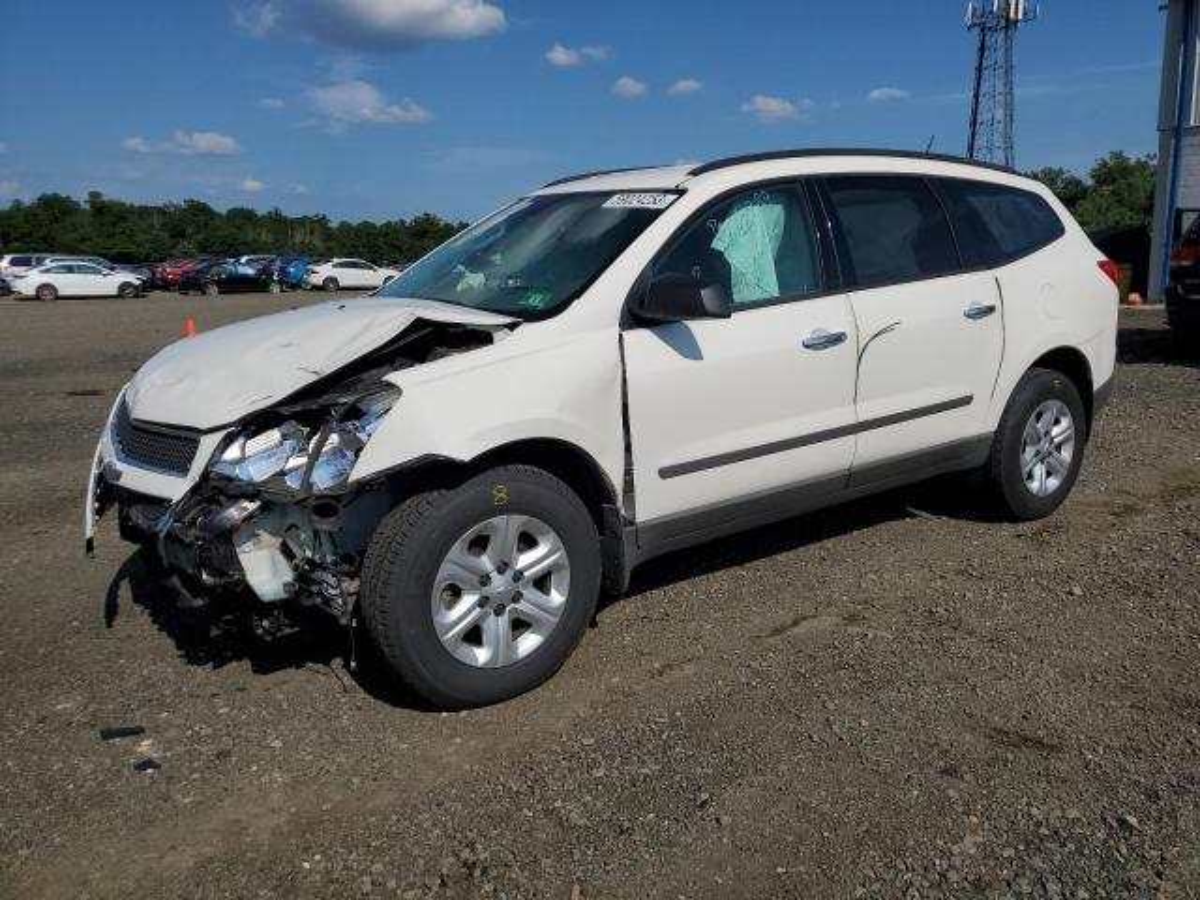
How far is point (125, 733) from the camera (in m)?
3.672
